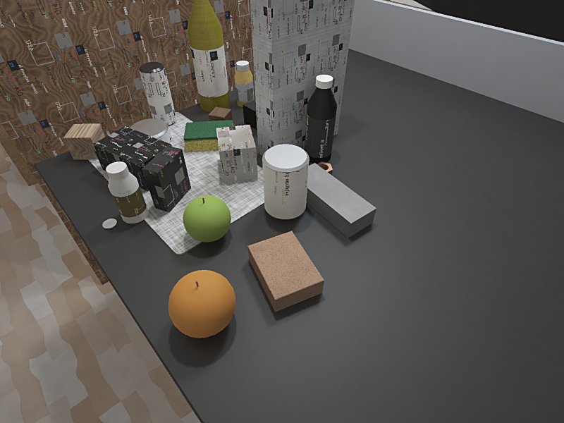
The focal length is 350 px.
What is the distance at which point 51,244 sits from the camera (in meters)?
1.576

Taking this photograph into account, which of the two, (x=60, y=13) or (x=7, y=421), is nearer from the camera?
(x=60, y=13)

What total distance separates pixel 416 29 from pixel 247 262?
2.890 ft

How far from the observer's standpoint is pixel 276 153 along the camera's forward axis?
55.2 cm

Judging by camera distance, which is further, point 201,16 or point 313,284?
point 201,16

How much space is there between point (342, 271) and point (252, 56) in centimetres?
107.9

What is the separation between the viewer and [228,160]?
2.092ft

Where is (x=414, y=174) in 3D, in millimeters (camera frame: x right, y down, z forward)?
(266, -74, 696)

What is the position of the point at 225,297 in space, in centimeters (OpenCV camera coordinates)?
(-6.8, 10.5, 42.0)

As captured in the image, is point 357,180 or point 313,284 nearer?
point 313,284

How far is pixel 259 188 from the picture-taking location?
0.660 m

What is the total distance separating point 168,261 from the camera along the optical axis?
1.767 ft

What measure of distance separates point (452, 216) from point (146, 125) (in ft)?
2.110

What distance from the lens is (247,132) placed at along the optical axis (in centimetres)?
66.6

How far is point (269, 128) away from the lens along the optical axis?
669 mm

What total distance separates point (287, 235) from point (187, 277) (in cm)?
17.0

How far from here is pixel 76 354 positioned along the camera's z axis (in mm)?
1215
